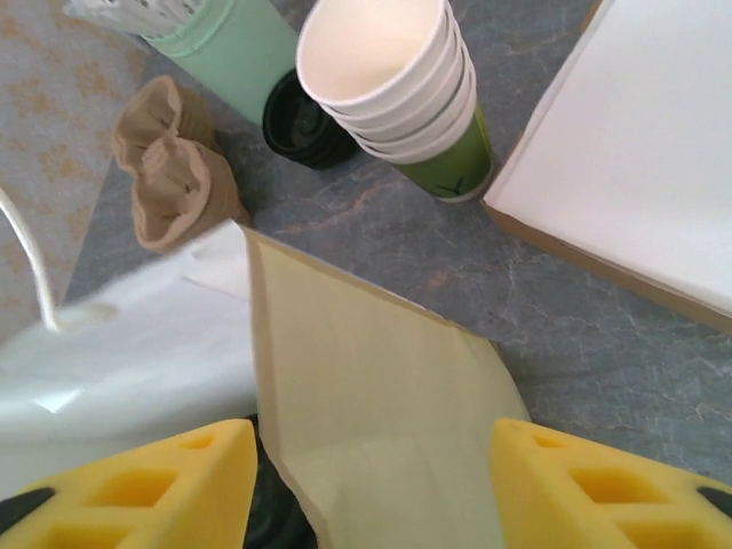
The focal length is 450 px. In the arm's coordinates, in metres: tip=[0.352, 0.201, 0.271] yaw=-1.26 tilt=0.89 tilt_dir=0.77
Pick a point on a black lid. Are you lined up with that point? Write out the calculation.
Black lid: at (301, 132)
Going straight down, the gripper lands at: (548, 424)
Offset right in the picture ≈ -0.187 m
Offset up in the picture ≈ 0.265 m
Picture right, in the arm's axes = (cos(yaw), sin(yaw)) = (cos(-1.26), sin(-1.26)) = (0.306, -0.952)
Picture up, in the arm's axes = (-sin(yaw), cos(yaw)) = (0.952, 0.306)
Move = offset right × picture right + offset up × picture up = -0.187 × (0.306, -0.952) + 0.265 × (0.952, 0.306) = (0.195, 0.259) m
Target = tip + move = (0.352, 0.201) + (0.195, 0.259) = (0.547, 0.460) m
Distance to move = √(0.195² + 0.259²) = 0.324 m
Lined up (within 0.02 m)? 0.324 ≥ 0.02, so no
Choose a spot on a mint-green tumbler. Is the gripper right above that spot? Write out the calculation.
Mint-green tumbler: at (237, 45)
Going straight down, the gripper lands at: (548, 424)
Offset right in the picture ≈ -0.206 m
Offset up in the picture ≈ 0.317 m
Picture right, in the arm's axes = (cos(yaw), sin(yaw)) = (cos(-1.26), sin(-1.26)) = (0.306, -0.952)
Picture up, in the arm's axes = (-sin(yaw), cos(yaw)) = (0.952, 0.306)
Move = offset right × picture right + offset up × picture up = -0.206 × (0.306, -0.952) + 0.317 × (0.952, 0.306) = (0.239, 0.293) m
Target = tip + move = (0.352, 0.201) + (0.239, 0.293) = (0.591, 0.494) m
Distance to move = √(0.239² + 0.293²) = 0.378 m
Lined up (within 0.02 m)? 0.378 ≥ 0.02, so no
